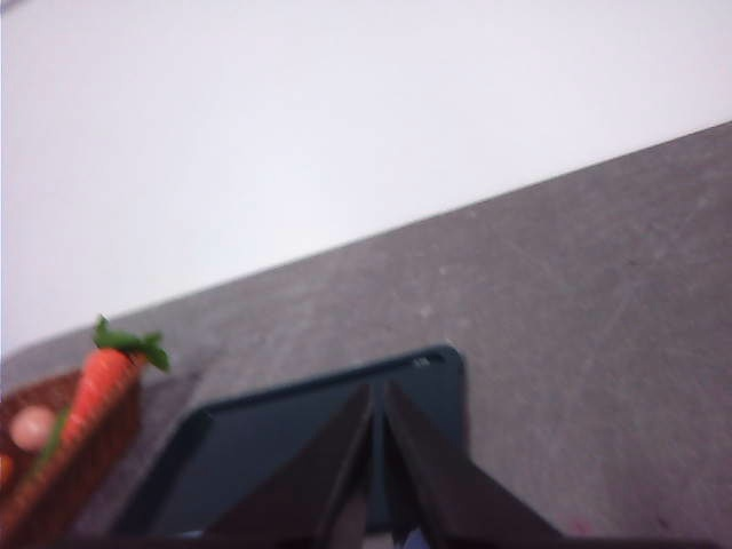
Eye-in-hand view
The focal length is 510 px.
The black tray at <232, 443> would end up on which side, right or left, if the picture were turned through 360°? Answer in JSON. Answer: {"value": "left"}
Turning the camera which way, right or left, would succeed in moving the brown wicker basket at <41, 502> toward the centre of the frame? Answer in JSON. Answer: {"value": "left"}
